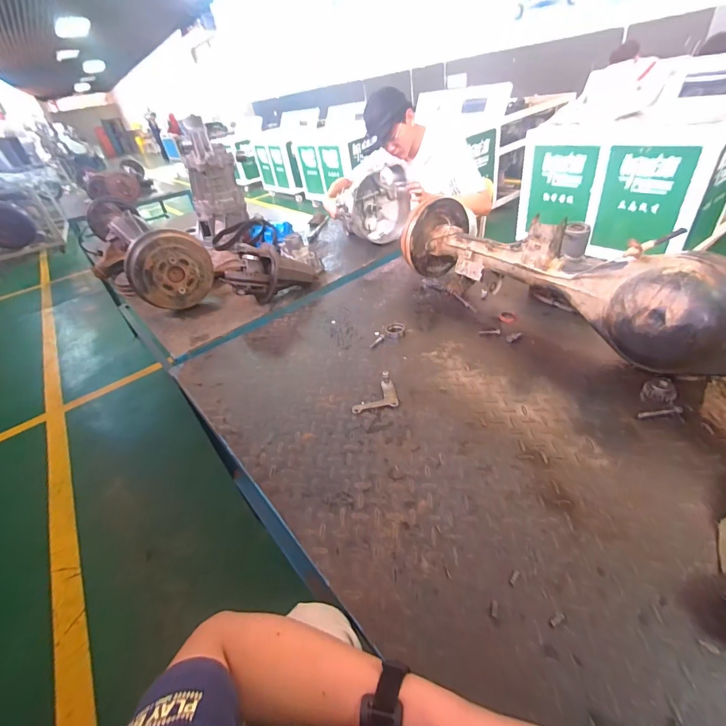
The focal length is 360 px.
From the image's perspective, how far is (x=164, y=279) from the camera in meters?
1.240

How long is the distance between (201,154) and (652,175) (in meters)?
2.409

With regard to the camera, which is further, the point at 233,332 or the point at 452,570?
the point at 233,332

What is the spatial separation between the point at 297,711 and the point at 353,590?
169mm

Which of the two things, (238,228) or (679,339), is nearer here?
(679,339)

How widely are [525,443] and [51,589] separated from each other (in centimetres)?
170.0

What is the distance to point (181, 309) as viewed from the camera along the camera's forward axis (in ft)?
4.442

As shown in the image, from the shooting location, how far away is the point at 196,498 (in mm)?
1378

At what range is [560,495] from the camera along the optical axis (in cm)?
55.7

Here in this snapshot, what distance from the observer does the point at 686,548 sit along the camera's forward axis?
0.470 meters

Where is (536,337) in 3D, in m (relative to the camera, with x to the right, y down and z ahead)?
(0.431, -0.065, 0.899)

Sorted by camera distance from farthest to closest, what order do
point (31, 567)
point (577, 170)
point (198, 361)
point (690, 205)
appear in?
point (577, 170) → point (690, 205) → point (31, 567) → point (198, 361)

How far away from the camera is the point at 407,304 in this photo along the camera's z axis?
1.115 meters

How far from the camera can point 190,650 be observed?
13.73 inches

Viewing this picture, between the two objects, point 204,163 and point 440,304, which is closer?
point 440,304

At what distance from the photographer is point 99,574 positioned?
131.5cm

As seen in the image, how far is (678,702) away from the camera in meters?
0.363

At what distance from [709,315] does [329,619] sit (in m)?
0.715

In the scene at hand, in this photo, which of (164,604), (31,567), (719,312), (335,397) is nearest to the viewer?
(719,312)

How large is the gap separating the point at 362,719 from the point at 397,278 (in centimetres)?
113.7

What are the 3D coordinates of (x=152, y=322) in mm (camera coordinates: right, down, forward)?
(-773, -148, 1338)

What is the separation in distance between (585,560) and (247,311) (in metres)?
1.075

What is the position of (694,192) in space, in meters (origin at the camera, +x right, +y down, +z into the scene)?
(1.841, -0.951, 2.009)
